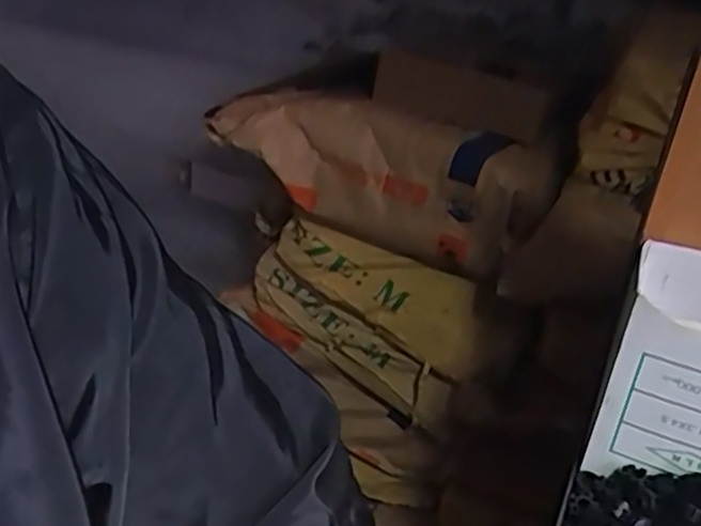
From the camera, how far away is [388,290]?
1.094 meters

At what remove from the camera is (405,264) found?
3.477 ft

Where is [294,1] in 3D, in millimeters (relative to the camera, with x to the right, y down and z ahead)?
(-123, -571, 1489)

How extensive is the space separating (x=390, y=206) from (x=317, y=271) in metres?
0.207

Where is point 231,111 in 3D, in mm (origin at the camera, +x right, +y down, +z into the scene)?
(-192, -244, 1099)

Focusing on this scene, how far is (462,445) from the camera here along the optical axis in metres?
1.098

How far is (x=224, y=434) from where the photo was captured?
0.268 metres

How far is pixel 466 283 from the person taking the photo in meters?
0.983

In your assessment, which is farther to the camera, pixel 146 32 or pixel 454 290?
pixel 146 32

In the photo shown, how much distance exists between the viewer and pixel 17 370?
0.182 metres

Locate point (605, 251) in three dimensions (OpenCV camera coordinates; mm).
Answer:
(316, -14, 845)

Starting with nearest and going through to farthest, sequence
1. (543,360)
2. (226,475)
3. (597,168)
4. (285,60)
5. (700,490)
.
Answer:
1. (226,475)
2. (700,490)
3. (597,168)
4. (543,360)
5. (285,60)

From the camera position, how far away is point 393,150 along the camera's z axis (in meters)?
1.021

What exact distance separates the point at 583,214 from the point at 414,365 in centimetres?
37.3

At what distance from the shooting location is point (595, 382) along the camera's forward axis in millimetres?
986

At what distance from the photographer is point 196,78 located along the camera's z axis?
5.286ft

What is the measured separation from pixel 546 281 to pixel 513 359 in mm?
185

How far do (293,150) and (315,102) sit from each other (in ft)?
0.274

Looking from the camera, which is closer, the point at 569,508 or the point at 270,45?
the point at 569,508

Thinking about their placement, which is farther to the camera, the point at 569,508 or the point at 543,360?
the point at 543,360

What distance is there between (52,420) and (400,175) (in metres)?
0.868

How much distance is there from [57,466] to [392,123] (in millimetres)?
882

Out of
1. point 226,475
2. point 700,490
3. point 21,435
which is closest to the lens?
point 21,435
